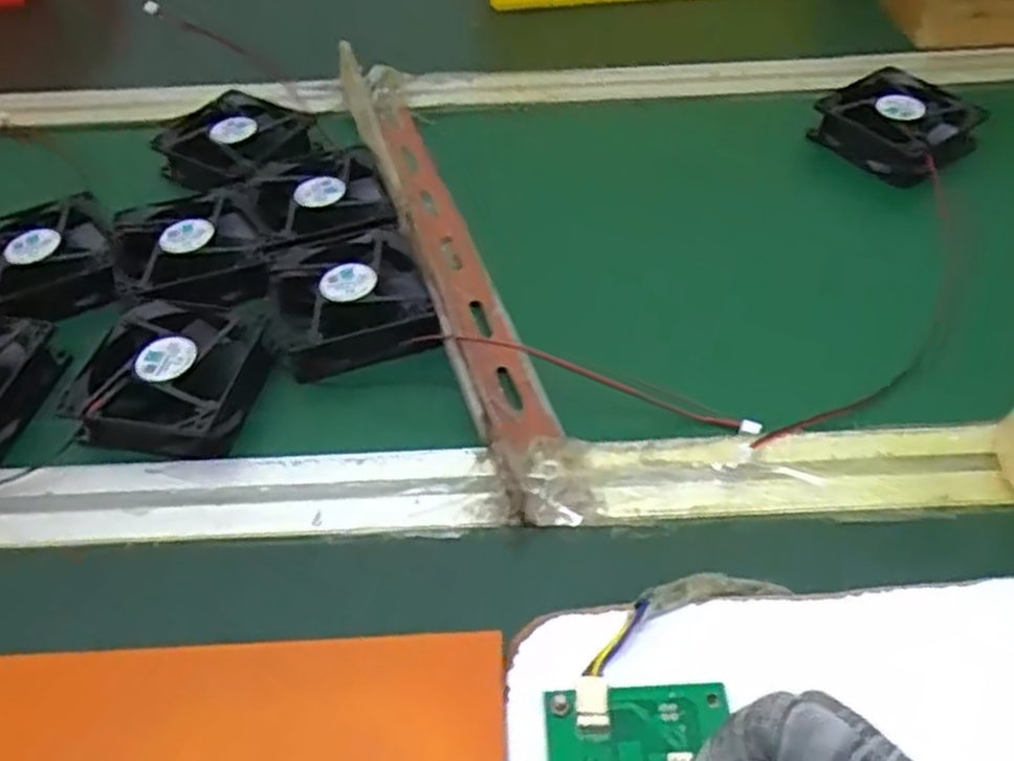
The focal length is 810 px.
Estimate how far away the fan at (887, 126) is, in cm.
53.1
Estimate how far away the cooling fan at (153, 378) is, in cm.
41.4
